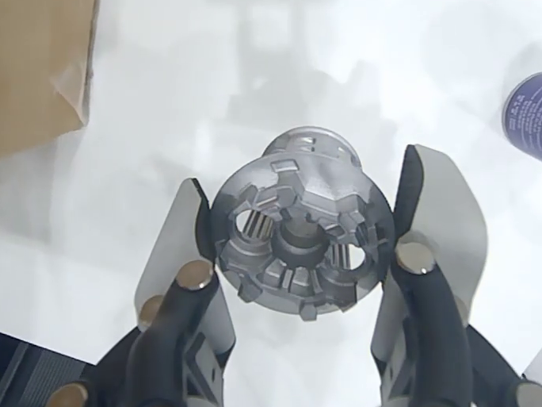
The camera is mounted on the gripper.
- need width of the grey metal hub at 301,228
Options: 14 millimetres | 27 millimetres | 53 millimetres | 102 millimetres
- 53 millimetres
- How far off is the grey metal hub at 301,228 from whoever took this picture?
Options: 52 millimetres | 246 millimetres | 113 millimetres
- 113 millimetres
